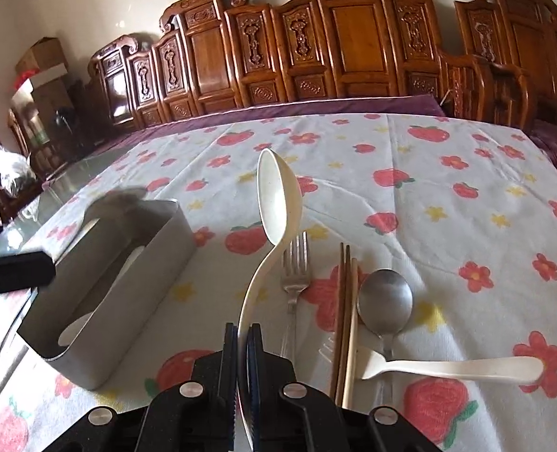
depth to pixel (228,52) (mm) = 1194
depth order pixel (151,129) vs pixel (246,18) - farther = pixel (151,129)
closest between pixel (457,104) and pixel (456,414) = pixel (456,414)
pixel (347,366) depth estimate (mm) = 171
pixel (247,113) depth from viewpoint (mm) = 1161
